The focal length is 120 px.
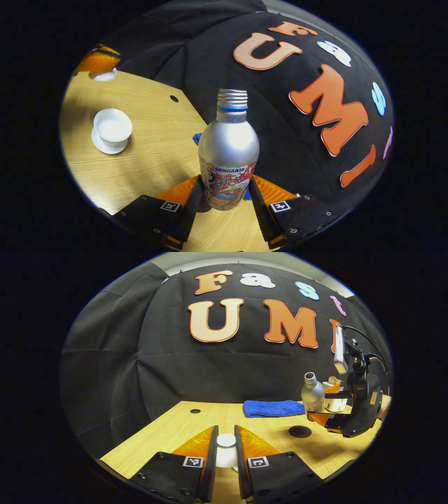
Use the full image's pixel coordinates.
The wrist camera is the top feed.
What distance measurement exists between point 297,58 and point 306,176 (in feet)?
1.891

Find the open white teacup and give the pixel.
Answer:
(112, 126)

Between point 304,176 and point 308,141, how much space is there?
16.9cm

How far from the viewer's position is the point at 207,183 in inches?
4.28

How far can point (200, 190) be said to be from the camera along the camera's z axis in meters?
0.117

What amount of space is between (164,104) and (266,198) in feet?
1.713

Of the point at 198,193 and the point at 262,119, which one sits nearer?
the point at 198,193

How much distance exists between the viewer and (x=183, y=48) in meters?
0.487

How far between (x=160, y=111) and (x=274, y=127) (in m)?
0.453

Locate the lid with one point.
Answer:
(103, 75)

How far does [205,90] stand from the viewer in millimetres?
534

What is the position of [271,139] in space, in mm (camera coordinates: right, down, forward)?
(175, 47, 396)

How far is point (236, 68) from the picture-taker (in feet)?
1.452

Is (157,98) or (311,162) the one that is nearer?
(311,162)

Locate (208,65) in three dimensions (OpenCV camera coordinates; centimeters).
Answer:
(-8.8, -38.0, 49.9)

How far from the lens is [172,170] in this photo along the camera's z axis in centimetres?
25.9

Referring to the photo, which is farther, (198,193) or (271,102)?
(271,102)

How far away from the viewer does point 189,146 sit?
38.2cm

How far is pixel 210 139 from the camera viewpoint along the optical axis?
93 millimetres

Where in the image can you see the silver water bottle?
[229, 139]
